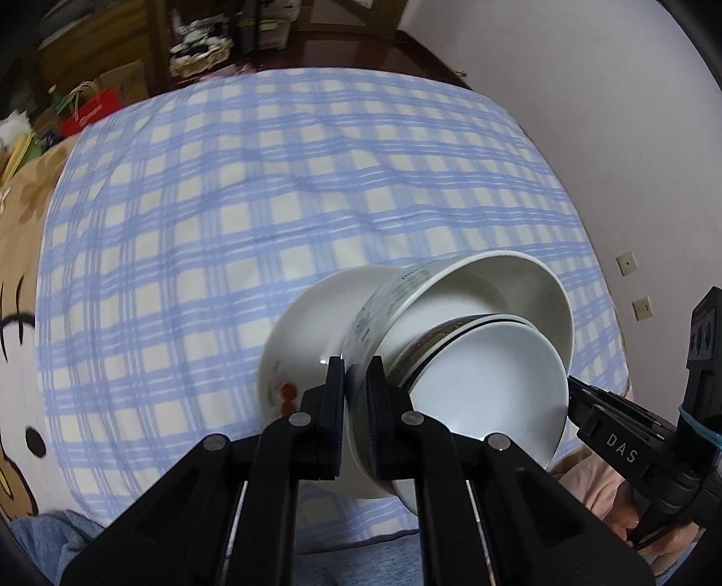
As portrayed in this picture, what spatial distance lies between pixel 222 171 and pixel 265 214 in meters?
0.079

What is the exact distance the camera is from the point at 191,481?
1.97 inches

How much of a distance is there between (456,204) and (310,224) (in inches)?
6.89

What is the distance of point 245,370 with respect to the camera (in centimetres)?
21.0

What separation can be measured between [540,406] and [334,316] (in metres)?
0.163

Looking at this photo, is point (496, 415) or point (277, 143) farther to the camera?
point (277, 143)

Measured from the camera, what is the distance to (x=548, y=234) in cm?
34.4

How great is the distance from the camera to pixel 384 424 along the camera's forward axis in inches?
3.02

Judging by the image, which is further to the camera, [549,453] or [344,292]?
[344,292]

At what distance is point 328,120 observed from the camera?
309 mm

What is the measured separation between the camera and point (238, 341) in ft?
0.706

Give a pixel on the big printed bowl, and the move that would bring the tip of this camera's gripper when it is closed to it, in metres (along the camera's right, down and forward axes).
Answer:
(474, 288), offset (0.066, -0.038, 0.018)

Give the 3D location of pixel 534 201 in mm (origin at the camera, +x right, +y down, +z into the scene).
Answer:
(279, -145, 358)

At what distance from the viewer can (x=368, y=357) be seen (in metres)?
0.109

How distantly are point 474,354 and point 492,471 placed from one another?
72mm

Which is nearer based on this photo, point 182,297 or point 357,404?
point 357,404

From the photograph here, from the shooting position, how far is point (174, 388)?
0.189 meters

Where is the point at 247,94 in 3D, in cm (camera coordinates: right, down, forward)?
(-15.6, -28.1, 29.5)
